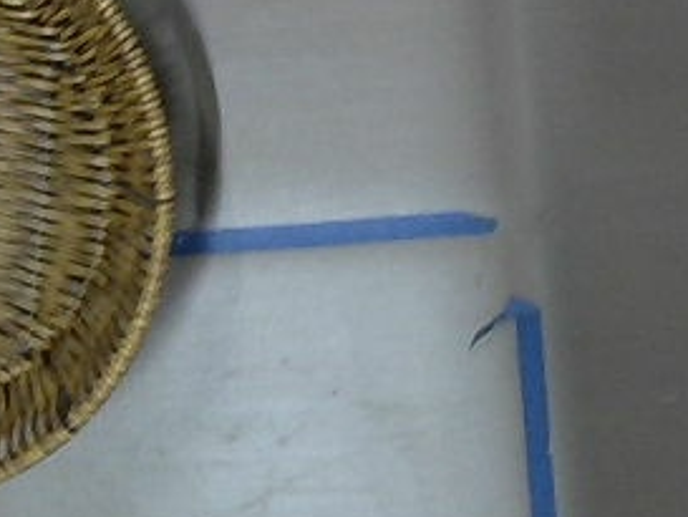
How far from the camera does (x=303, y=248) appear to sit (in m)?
0.451

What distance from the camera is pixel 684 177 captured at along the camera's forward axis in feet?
1.399

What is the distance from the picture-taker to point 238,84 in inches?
17.43

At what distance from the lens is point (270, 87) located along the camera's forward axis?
17.37 inches

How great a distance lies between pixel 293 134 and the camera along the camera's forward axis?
444mm

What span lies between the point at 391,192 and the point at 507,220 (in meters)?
0.045

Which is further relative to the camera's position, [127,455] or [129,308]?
[127,455]

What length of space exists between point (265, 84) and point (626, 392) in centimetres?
17.8

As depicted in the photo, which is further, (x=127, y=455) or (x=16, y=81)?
(x=127, y=455)

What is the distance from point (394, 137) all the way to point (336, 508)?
0.148 meters

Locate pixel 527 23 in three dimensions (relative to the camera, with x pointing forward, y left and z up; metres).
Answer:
(0.424, -0.067, 0.085)

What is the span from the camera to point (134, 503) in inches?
18.91

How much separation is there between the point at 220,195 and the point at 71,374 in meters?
0.087

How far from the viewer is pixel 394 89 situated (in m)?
0.435

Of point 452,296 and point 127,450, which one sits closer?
point 452,296

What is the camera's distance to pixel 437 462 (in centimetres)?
46.0

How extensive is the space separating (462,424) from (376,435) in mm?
33

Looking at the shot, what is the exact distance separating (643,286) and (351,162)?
118mm

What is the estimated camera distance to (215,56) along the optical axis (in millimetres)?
442

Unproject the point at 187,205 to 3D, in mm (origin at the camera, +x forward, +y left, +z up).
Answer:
(454, 60, 21)

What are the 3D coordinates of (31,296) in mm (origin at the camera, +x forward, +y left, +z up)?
(460, 121, -14)
